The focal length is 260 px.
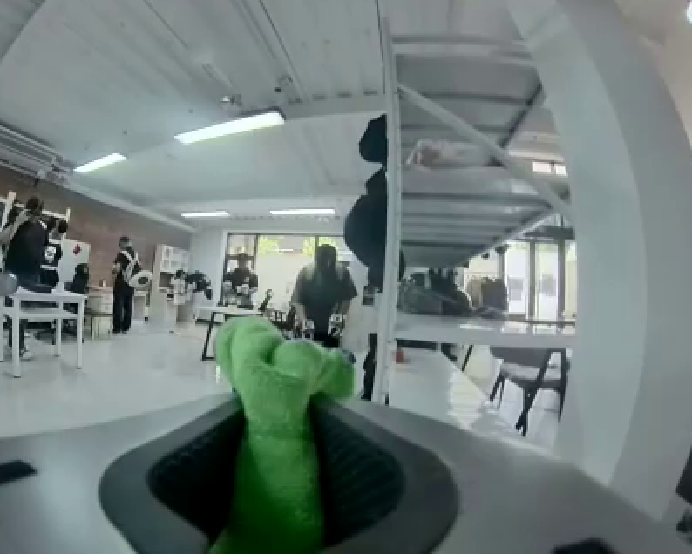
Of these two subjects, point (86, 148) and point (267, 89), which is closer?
point (267, 89)

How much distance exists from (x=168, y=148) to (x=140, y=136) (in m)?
0.41

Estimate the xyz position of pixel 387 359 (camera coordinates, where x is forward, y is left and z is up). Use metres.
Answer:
(0.598, -0.099, -0.189)

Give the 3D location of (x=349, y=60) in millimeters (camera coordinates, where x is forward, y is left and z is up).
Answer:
(1732, -100, 1724)

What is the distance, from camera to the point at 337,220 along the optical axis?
4.60 meters

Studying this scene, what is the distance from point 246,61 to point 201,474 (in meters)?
2.54

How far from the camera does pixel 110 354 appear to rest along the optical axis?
236.4 cm

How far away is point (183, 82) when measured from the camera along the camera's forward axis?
1.75 metres

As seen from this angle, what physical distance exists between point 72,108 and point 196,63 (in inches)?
72.02

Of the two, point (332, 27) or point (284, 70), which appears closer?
point (332, 27)

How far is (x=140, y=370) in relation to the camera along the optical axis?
222.9 centimetres

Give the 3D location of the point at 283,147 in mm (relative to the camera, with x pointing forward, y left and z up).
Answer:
(2987, 745, 1641)

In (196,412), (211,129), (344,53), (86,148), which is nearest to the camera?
(196,412)

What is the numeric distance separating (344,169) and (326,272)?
6.724 feet

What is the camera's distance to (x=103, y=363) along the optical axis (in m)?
2.08

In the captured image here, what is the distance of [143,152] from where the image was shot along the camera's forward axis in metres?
2.55

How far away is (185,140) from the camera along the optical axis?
2104 millimetres

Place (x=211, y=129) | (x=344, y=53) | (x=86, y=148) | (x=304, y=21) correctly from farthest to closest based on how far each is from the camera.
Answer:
(x=86, y=148)
(x=211, y=129)
(x=344, y=53)
(x=304, y=21)

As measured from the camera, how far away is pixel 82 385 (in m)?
1.50

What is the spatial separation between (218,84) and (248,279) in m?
2.70

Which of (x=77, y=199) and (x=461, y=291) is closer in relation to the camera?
(x=461, y=291)

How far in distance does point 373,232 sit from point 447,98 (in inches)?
27.70

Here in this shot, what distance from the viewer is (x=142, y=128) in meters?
2.25
